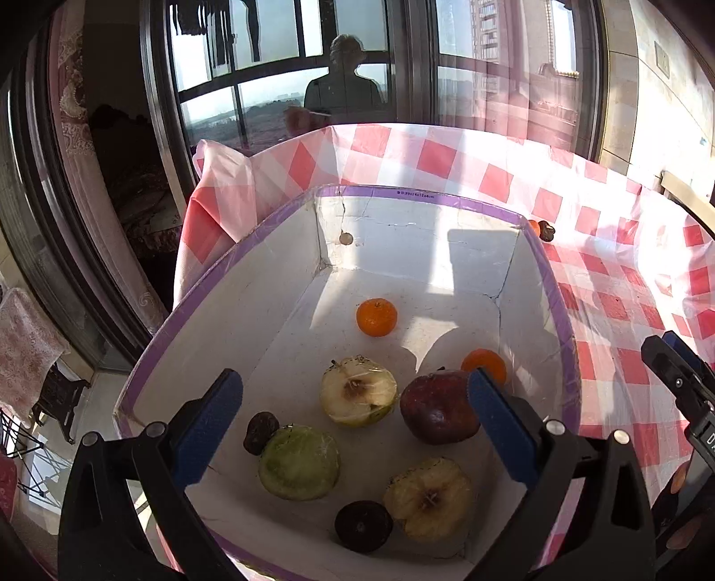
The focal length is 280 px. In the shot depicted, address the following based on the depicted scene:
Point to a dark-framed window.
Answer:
(286,72)

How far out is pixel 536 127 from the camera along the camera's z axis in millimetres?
526

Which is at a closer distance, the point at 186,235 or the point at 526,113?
the point at 186,235

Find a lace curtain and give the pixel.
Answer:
[72, 103]

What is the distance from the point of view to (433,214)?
287 mm

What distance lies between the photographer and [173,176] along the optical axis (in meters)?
0.495

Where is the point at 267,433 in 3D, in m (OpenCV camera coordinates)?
(-0.069, 0.109, 0.189)

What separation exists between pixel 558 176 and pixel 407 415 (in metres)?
0.466

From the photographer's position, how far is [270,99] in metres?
0.469

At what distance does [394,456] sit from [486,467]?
0.079 metres

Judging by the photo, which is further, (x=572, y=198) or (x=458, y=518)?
(x=572, y=198)

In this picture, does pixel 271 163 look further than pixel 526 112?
No

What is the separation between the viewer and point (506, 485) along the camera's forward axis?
14.0 centimetres

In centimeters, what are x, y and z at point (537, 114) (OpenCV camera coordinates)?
(49.0, -48.8, 50.2)

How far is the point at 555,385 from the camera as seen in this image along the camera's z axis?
0.132 m

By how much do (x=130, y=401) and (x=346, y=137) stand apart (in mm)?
455

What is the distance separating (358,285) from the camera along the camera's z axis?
1.138 feet

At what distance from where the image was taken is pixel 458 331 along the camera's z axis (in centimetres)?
28.6

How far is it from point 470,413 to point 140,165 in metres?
2.674
